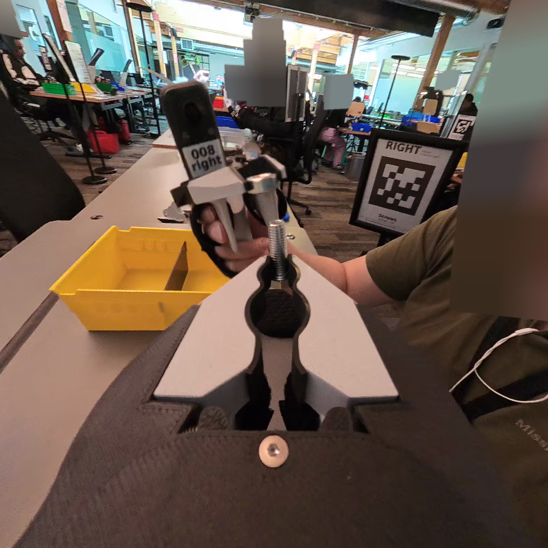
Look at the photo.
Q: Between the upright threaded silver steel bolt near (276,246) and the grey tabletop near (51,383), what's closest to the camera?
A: upright threaded silver steel bolt
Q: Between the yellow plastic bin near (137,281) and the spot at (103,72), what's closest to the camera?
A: yellow plastic bin near (137,281)
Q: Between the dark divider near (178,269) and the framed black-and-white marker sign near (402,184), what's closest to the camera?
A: dark divider
